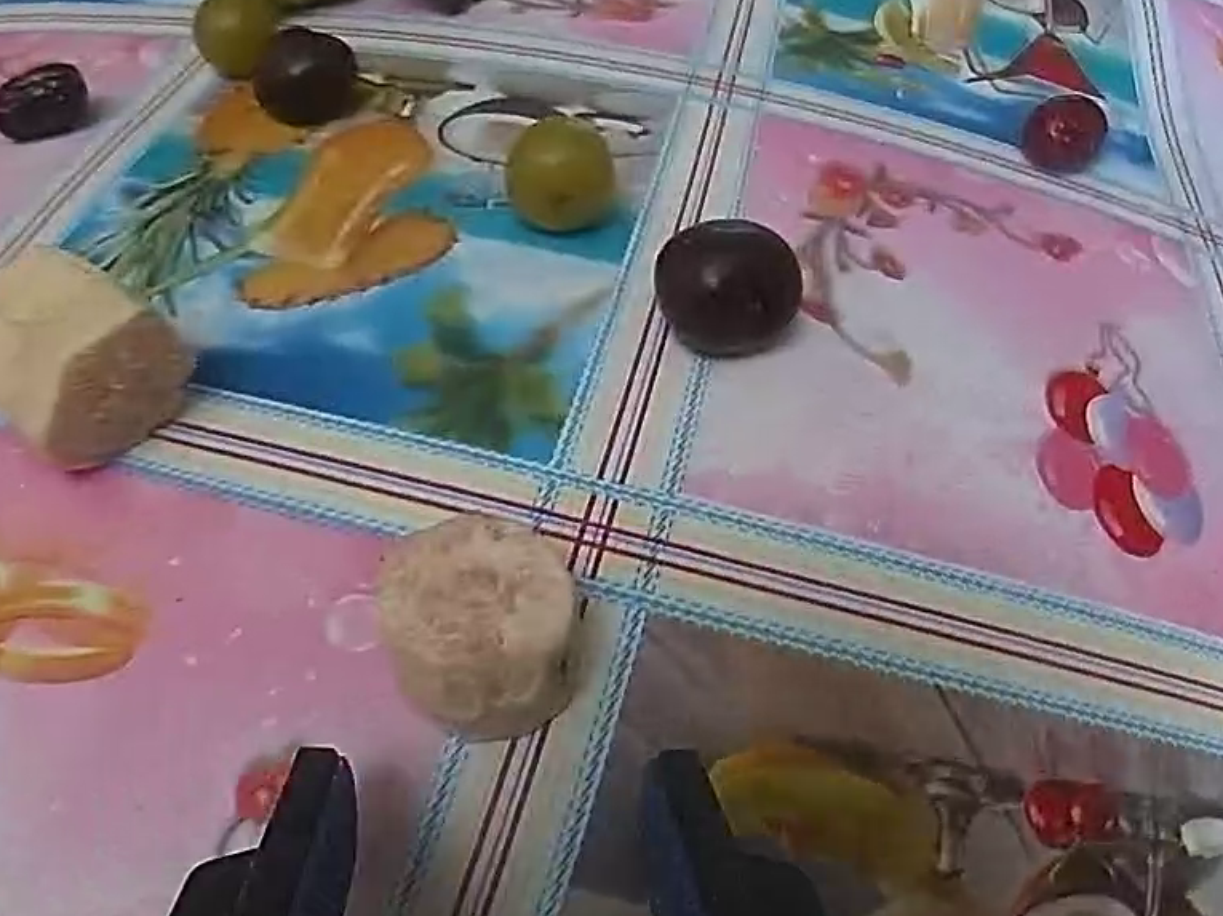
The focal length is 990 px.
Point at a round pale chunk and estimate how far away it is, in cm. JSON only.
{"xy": [480, 632], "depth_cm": 13.2}
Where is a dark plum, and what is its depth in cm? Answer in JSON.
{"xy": [728, 288], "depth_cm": 17.0}
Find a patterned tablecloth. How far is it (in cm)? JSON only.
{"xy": [896, 448], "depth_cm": 16.9}
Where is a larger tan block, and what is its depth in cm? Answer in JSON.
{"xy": [80, 376], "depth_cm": 14.9}
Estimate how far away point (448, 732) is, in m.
0.140
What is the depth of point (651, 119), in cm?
23.0
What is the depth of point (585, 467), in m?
0.167
